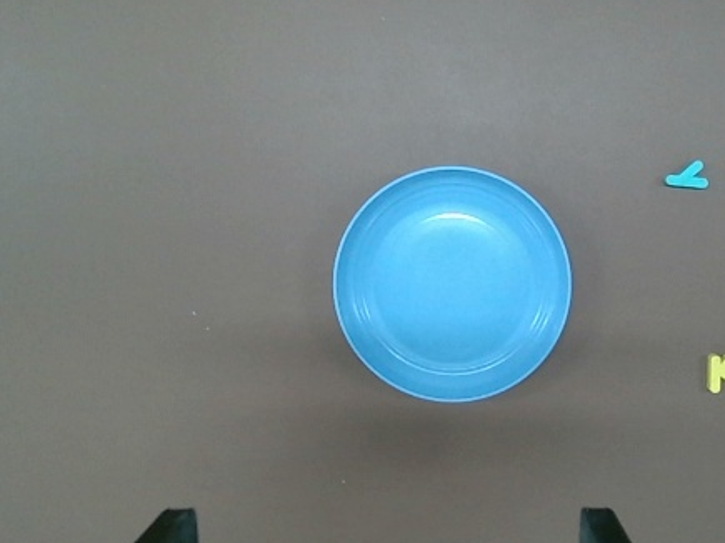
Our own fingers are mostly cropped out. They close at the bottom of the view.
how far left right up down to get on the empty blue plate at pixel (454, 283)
2.9 centimeters to the right; 2.4 centimeters up
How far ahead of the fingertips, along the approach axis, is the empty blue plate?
39.2 centimeters
